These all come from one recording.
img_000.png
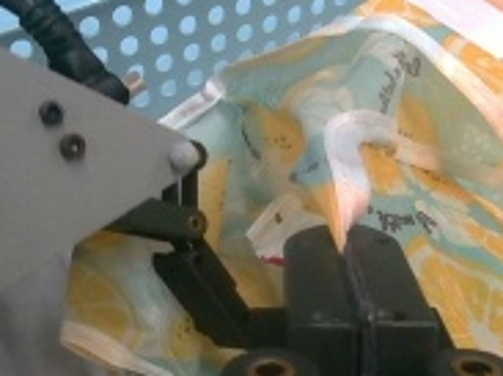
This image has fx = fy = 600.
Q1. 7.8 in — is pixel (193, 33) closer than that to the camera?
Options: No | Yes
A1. No

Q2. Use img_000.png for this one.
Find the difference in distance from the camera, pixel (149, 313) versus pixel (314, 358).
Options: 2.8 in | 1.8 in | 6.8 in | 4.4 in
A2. 4.4 in

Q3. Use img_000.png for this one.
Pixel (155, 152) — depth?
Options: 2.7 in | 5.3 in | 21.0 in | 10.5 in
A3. 5.3 in

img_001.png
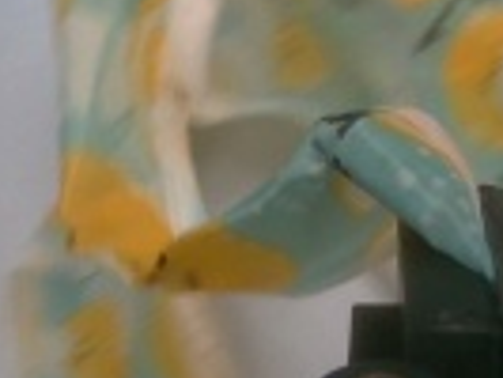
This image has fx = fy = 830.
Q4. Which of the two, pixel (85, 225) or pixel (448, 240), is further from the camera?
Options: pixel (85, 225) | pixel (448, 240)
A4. pixel (85, 225)

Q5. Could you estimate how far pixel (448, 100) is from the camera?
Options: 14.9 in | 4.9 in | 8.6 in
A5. 8.6 in

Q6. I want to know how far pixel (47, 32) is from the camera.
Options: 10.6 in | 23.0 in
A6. 10.6 in

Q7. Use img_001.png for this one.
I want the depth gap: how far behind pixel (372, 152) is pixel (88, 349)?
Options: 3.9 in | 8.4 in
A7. 3.9 in

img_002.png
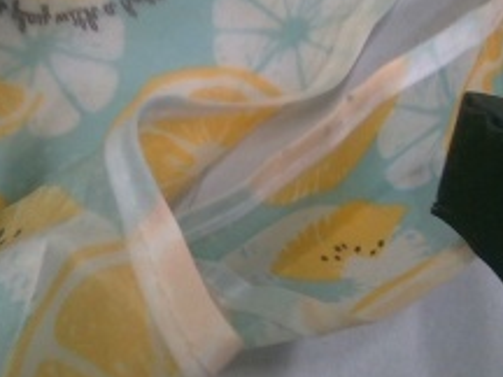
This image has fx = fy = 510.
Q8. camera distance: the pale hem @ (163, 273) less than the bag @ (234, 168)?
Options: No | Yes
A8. Yes

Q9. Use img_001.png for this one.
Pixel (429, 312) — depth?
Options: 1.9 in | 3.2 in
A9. 3.2 in

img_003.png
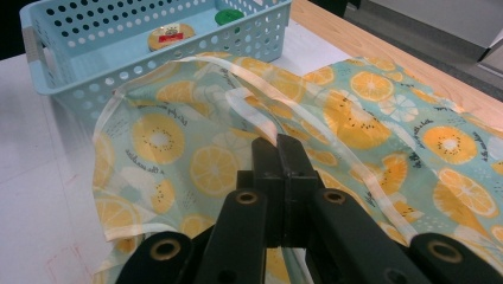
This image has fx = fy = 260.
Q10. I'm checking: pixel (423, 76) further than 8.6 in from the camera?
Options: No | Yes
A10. Yes

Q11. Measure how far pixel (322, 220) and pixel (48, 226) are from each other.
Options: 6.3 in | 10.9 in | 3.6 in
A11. 10.9 in

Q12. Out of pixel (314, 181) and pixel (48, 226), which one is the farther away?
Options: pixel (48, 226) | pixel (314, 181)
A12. pixel (48, 226)

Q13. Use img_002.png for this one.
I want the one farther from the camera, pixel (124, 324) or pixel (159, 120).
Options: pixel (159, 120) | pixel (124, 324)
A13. pixel (159, 120)

